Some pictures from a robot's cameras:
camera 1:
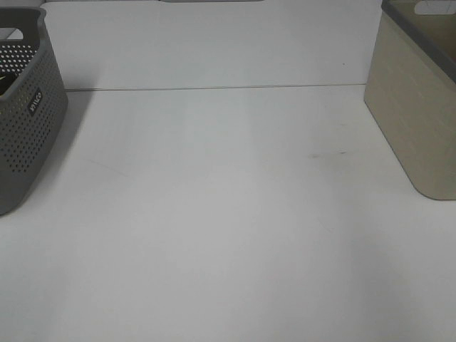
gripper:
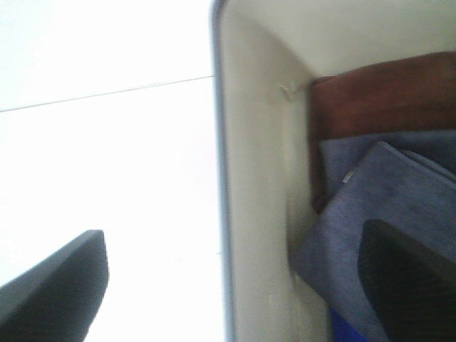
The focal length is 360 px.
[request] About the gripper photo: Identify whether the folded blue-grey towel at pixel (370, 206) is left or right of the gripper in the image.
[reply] Right
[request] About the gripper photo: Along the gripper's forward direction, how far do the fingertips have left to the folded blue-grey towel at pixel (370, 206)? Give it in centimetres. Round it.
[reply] Roughly 19 cm
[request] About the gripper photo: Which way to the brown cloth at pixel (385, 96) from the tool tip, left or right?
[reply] Right
